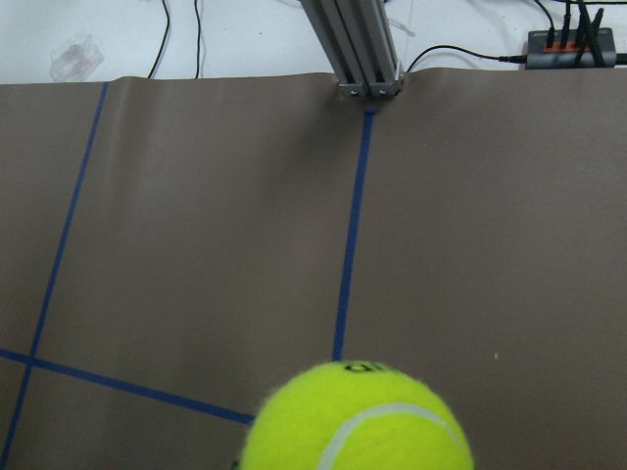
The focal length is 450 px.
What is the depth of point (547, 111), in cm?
44.9
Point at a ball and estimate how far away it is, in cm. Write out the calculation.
Position in the image: (349, 415)
Opposite edges: (258, 415), (453, 415)
Size in the image = 453 - 258 = 195 px
Actual size ≈ 6.6 cm
Distance = focal length · actual size / size in the image = 450 · 6.6 / 195 = 15.2 cm
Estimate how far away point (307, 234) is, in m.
0.500
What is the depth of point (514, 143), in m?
0.452
